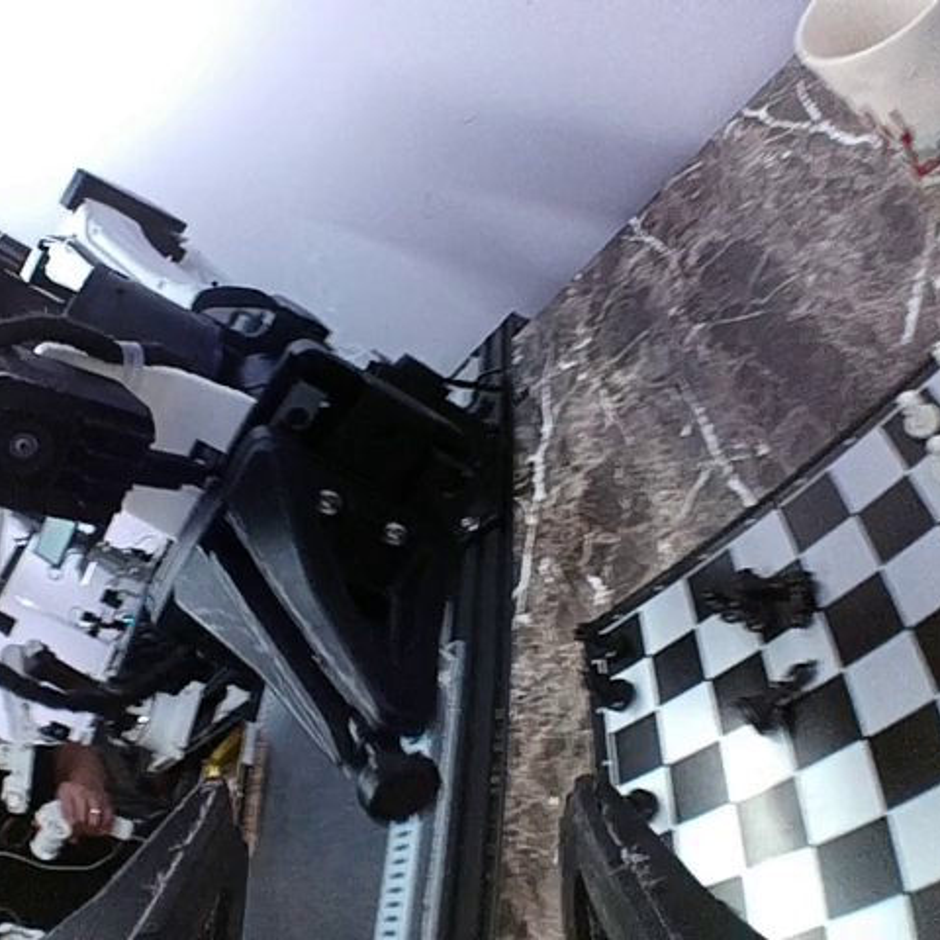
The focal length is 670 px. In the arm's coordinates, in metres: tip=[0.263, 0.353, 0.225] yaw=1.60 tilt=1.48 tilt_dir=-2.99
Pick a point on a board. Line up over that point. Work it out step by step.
Board: pixel (884, 817)
Spot straight below the gripper: (876, 897)
Error right in the picture: about 0.014 m
Error up in the picture: about 0.026 m
Picture right, in the arm's axes = (cos(yaw), sin(yaw)) = (cos(1.60), sin(1.60)) = (-0.029, 1.000)
Picture up, in the arm's axes = (-sin(yaw), cos(yaw)) = (-1.000, -0.029)
Move = error right * picture right + error up * picture up = 0.014 * (-0.029, 1.000) + 0.026 * (-1.000, -0.029) = (-0.026, 0.013) m
Goal = tip + move = (0.263, 0.353) + (-0.026, 0.013) = (0.237, 0.366) m
Length of the move = sqrt((-0.026)^2 + 0.013^2) = 0.029 m
Lined up already (within 0.02 m)? 0.029 >= 0.02, so no
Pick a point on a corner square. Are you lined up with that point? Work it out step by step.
Corner square: pixel (815, 510)
Spot straight below the gripper: (876, 897)
Error right in the picture: about 0.051 m (measured parallel to the ground, though from here the point appears left of the landing spot)
Error up in the picture: about 0.167 m
Picture right, in the arm's axes = (cos(yaw), sin(yaw)) = (cos(1.60), sin(1.60)) = (-0.029, 1.000)
Picture up, in the arm's axes = (-sin(yaw), cos(yaw)) = (-1.000, -0.029)
Move = error right * picture right + error up * picture up = 0.051 * (-0.029, 1.000) + 0.167 * (-1.000, -0.029) = (-0.168, 0.046) m
Goal = tip + move = (0.263, 0.353) + (-0.168, 0.046) = (0.095, 0.399) m
Length of the move = sqrt((-0.168)^2 + 0.046^2) = 0.174 m
Lined up (within 0.02 m)? 0.174 >= 0.02, so no
